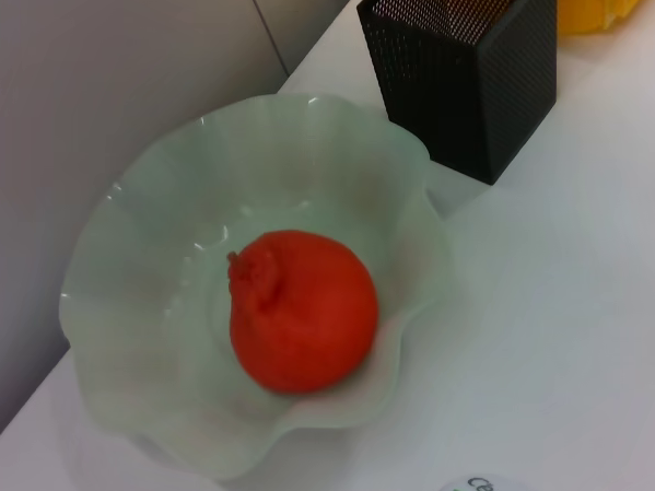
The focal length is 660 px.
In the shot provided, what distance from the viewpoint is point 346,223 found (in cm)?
40.0

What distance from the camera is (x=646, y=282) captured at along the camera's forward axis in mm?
335

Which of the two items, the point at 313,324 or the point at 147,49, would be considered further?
the point at 147,49

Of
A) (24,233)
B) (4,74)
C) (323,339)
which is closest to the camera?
(323,339)

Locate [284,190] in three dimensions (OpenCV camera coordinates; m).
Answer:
(-0.027, -0.034, 0.418)

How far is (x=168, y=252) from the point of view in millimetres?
405

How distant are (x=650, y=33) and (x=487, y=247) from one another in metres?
0.175

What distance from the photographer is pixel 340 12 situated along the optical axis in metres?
0.549

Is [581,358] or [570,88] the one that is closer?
[581,358]

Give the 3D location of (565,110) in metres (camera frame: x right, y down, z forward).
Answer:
(0.142, -0.080, 0.400)

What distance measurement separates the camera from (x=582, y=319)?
1.097 ft

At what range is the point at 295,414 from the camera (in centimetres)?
30.0

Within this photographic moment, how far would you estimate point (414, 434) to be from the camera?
33.0 centimetres

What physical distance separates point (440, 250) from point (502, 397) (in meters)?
0.078

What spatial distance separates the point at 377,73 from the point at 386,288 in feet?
0.388

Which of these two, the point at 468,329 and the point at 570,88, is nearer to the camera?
the point at 468,329

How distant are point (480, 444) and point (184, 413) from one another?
0.145 meters

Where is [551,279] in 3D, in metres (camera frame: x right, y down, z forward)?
(0.117, 0.018, 0.349)

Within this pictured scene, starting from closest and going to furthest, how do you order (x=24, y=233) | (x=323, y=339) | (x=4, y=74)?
(x=323, y=339), (x=4, y=74), (x=24, y=233)

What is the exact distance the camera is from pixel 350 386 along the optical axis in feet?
1.101

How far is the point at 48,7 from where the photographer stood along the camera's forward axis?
0.356m

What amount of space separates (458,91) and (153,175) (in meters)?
0.185

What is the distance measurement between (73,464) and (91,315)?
8.7 centimetres
